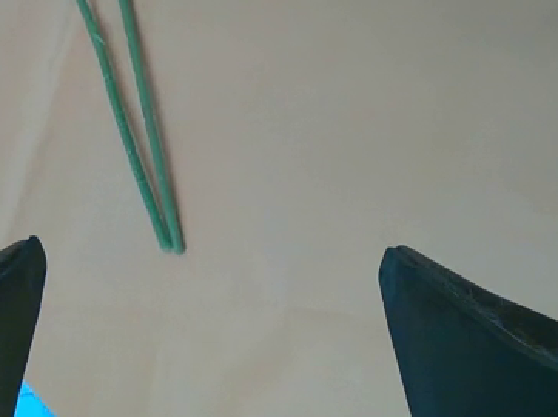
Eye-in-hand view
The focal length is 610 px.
The gripper's remaining advance to be level with the paper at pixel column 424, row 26 is 10.6 cm.
Horizontally, the paper is offset from the gripper to the right.
